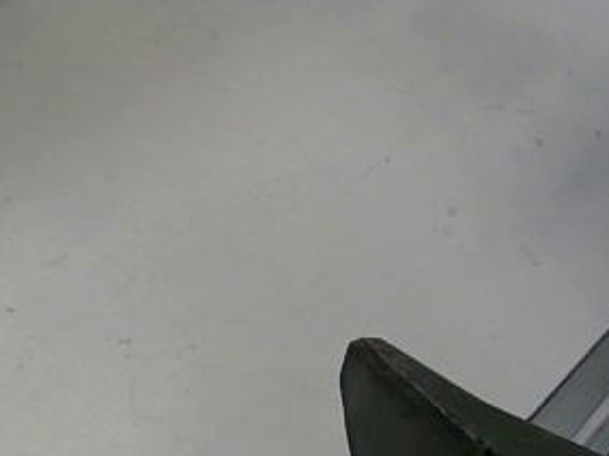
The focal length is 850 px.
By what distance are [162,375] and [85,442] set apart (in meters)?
0.050

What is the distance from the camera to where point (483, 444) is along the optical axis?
98 millimetres

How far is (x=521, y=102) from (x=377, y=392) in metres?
0.500

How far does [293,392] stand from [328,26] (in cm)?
26.8

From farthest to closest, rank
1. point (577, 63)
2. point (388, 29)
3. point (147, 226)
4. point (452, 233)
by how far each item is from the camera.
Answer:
point (577, 63), point (388, 29), point (452, 233), point (147, 226)

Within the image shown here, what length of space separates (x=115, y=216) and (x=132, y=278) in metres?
0.038

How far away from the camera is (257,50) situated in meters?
0.541

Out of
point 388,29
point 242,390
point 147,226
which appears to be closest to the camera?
point 242,390

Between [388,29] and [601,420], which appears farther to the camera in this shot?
[388,29]

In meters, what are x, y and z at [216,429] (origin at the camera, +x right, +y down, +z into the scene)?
(-0.041, 0.093, 0.389)

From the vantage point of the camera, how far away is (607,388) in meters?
0.490

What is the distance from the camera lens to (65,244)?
0.413 metres

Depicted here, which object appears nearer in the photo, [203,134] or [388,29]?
[203,134]

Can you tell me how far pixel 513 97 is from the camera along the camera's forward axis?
0.602 meters

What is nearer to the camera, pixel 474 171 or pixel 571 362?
pixel 571 362

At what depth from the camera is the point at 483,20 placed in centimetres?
63.9

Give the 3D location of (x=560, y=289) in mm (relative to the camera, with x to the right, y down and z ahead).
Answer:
(143, 36, 518)

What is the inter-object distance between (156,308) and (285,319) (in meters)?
0.068

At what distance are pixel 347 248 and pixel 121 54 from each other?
0.176 m

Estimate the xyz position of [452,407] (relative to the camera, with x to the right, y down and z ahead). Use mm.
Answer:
(18, 22, 110)

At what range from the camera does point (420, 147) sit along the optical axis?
1.783 feet

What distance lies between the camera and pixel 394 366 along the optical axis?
5.00 inches

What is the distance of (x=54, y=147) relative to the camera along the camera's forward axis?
1.456ft
